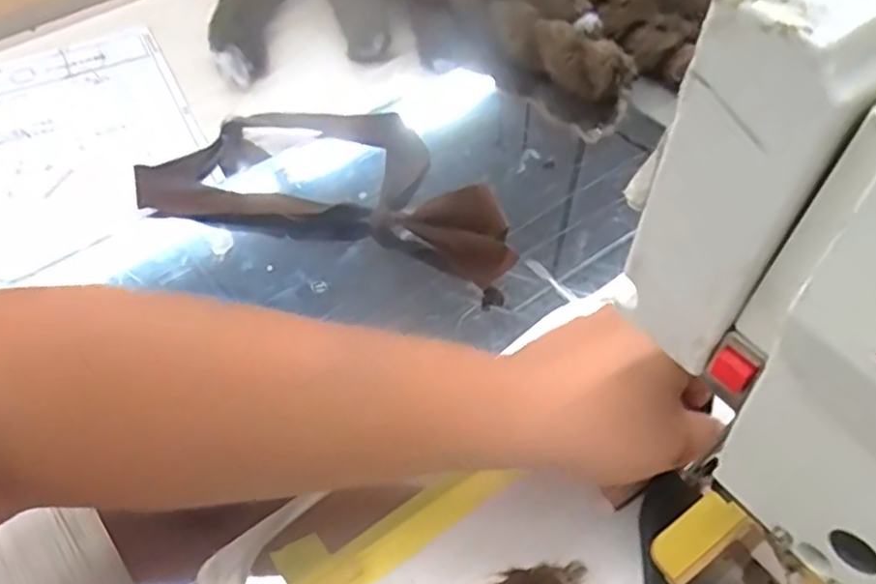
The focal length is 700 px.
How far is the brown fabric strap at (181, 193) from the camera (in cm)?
48.9
